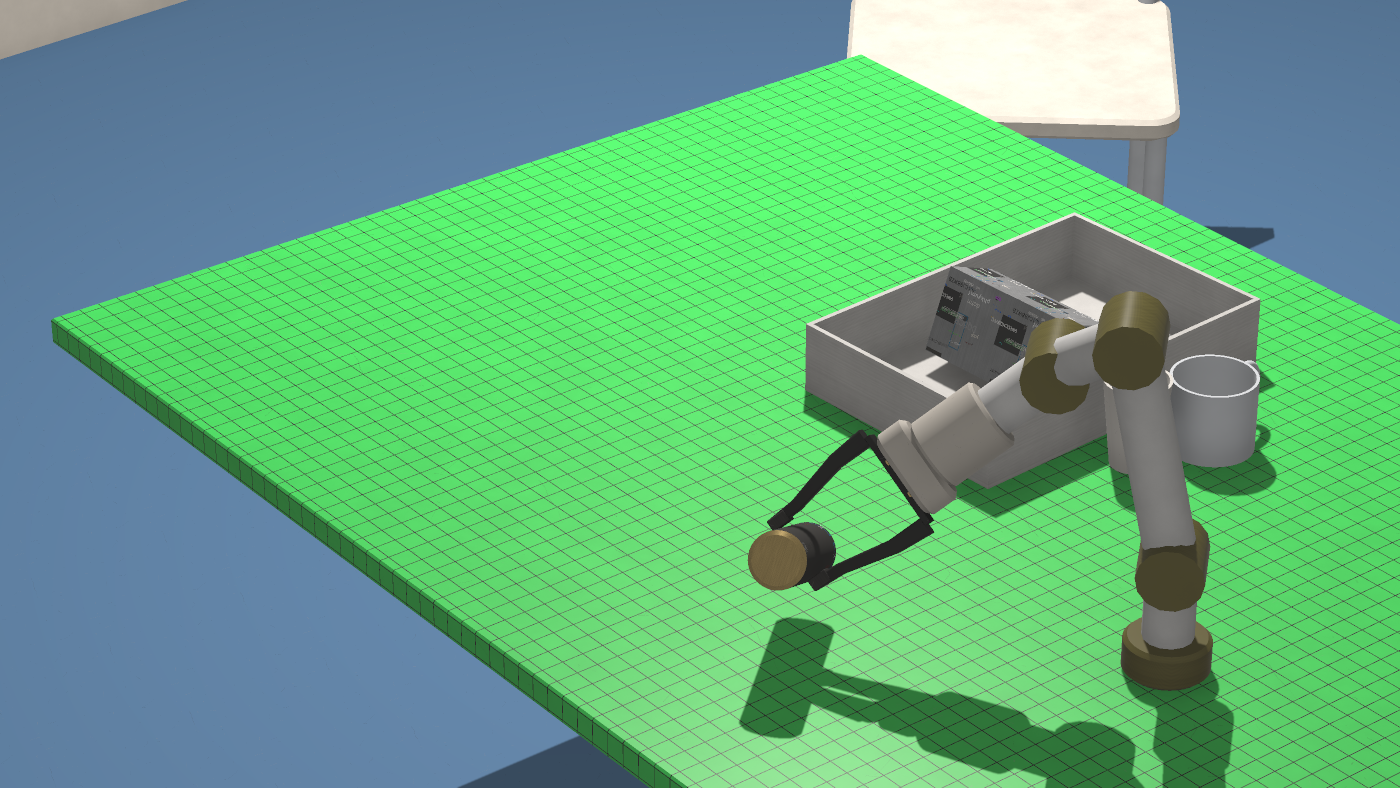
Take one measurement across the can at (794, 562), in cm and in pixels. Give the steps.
Physical size ≈ 5.1 cm
Edge pixels: (782, 528), (801, 583)
Size in the image = √((801 - 782)² + (583 - 528)²) = 58 px
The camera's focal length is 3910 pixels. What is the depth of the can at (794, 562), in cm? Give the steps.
Depth = focal length × physical size / size in the image = 3910 × 5.1 / 58 = 343.8 cm
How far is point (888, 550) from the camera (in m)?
3.45
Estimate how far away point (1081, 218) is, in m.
4.08
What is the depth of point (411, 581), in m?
3.60
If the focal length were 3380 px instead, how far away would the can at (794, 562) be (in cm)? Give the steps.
Depth = focal length × physical size / size in the image = 3380 × 5.1 / 58 = 297.2 cm
